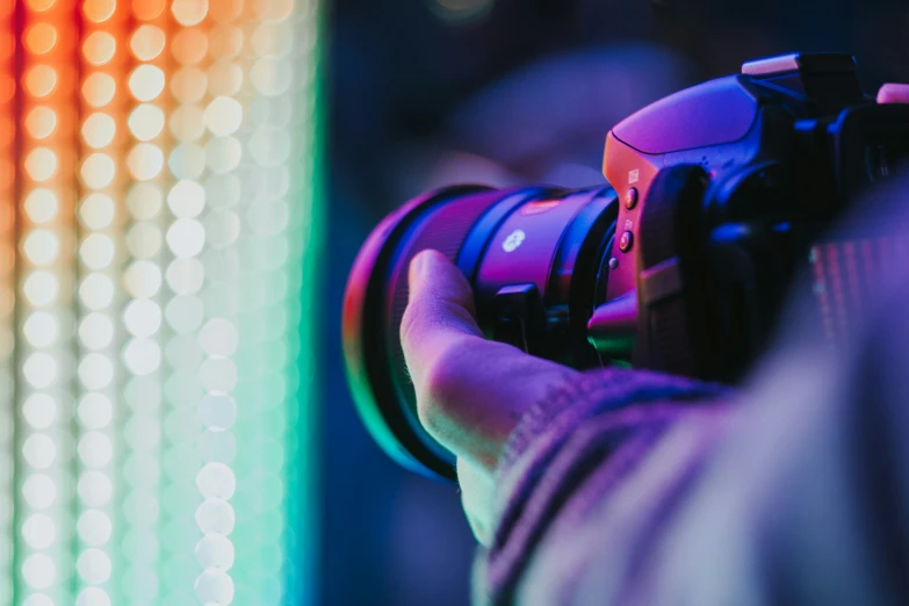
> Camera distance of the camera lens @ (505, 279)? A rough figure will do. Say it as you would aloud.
Thirty-five centimetres
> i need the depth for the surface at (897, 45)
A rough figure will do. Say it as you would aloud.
Forty-seven centimetres
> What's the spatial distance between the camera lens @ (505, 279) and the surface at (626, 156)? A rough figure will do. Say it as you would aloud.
Five centimetres
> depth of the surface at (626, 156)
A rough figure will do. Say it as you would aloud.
Thirty-one centimetres
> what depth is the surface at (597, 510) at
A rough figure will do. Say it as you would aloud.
Twenty-one centimetres
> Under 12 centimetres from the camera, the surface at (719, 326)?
Nope
